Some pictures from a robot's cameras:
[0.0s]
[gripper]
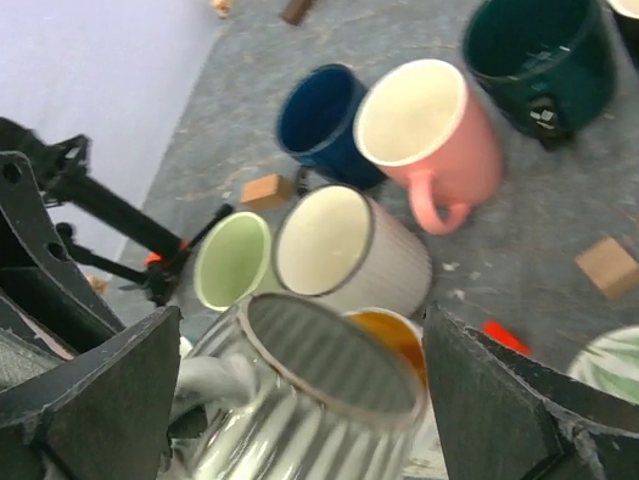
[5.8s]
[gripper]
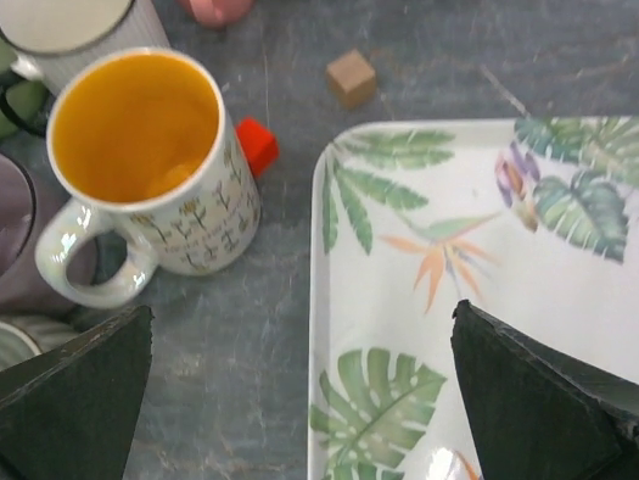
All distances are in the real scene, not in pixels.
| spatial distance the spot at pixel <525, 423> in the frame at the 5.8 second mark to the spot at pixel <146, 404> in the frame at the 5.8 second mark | 275mm. |
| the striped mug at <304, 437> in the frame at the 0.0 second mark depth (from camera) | 171mm. |
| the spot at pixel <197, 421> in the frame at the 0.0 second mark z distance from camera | 158mm. |
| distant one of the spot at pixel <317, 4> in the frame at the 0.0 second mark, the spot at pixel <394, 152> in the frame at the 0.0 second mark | The spot at pixel <317, 4> in the frame at the 0.0 second mark. |
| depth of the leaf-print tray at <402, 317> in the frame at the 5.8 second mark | 327mm. |
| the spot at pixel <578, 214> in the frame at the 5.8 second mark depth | 343mm. |
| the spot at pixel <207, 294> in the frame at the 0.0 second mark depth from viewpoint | 451mm. |
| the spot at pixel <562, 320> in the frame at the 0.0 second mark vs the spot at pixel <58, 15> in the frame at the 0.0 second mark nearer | The spot at pixel <562, 320> in the frame at the 0.0 second mark. |
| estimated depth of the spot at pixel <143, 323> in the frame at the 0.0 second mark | 124mm. |
